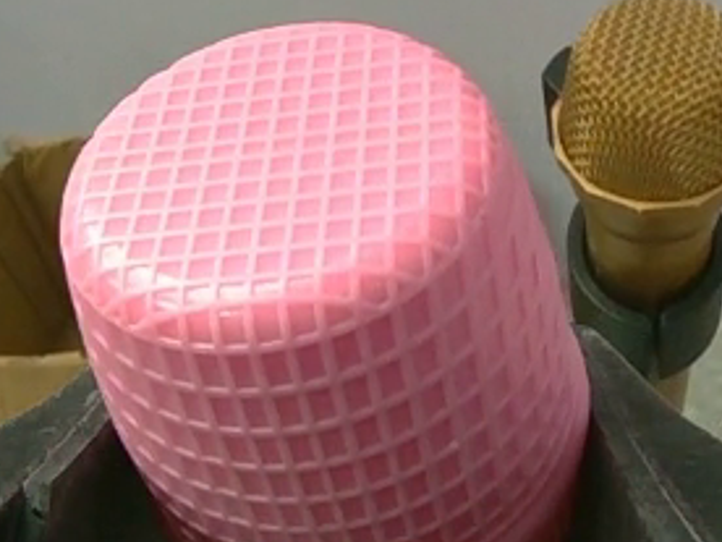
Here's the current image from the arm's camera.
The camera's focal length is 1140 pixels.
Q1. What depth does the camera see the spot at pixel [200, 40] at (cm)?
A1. 68.3 cm.

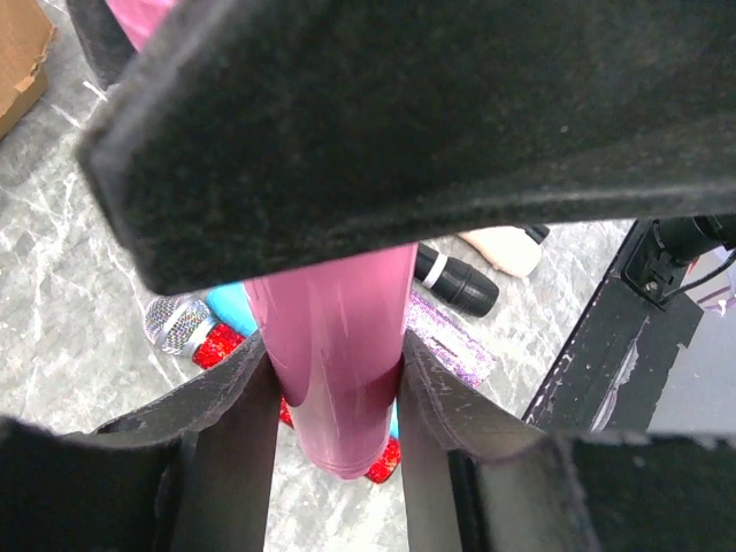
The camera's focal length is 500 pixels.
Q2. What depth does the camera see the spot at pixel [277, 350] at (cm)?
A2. 10.6 cm.

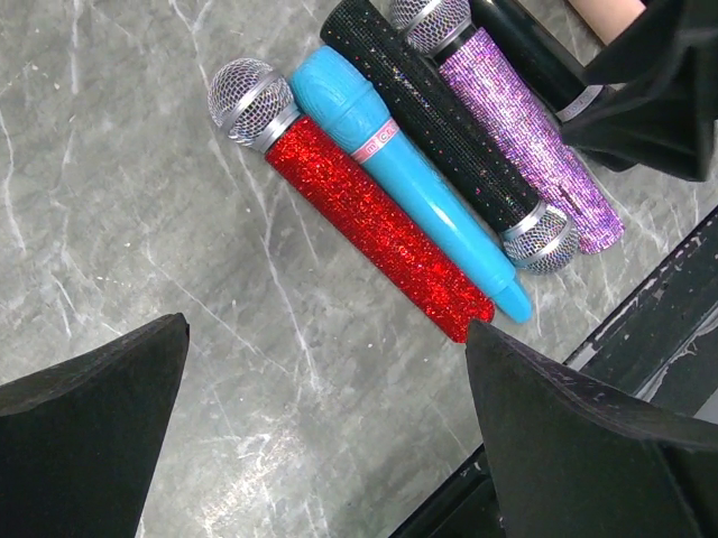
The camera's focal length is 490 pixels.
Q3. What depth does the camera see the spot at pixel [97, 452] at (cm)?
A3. 9.4 cm.

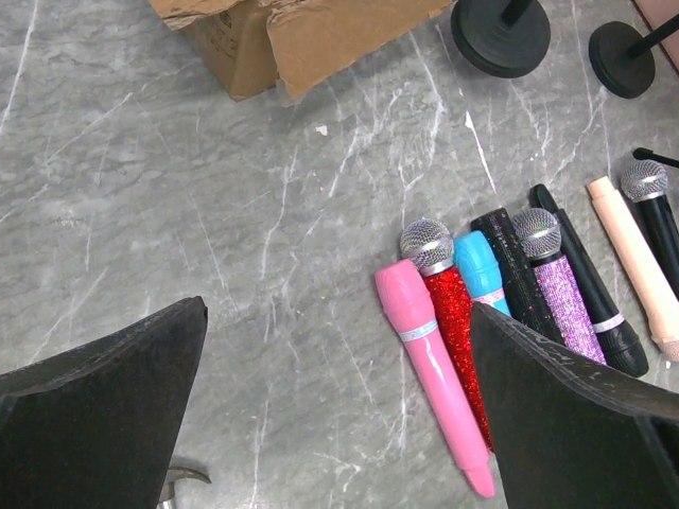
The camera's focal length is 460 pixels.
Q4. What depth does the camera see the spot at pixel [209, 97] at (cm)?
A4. 42.9 cm.

